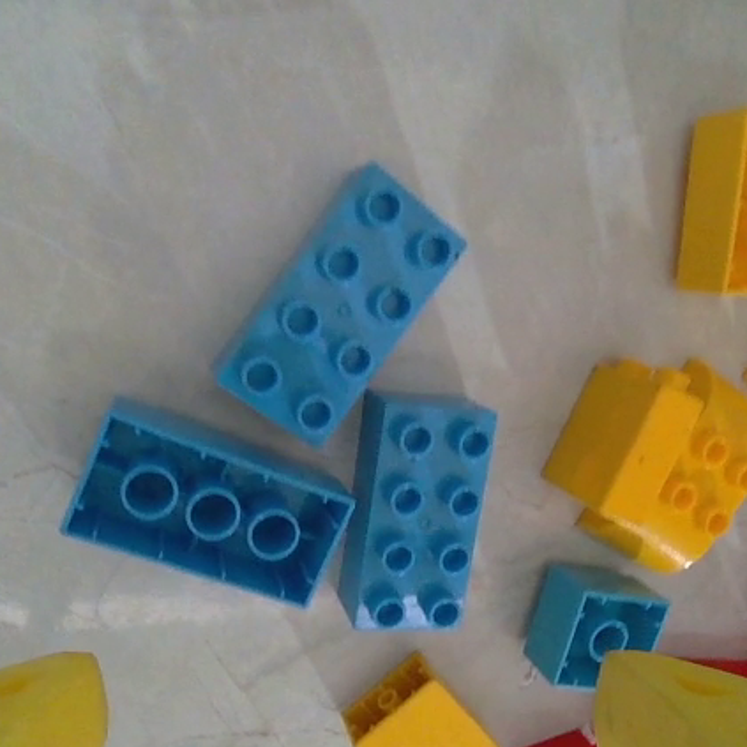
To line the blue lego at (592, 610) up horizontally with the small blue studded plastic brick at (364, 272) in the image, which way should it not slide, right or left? right
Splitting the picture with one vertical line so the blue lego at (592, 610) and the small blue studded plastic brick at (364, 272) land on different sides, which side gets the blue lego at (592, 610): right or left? right
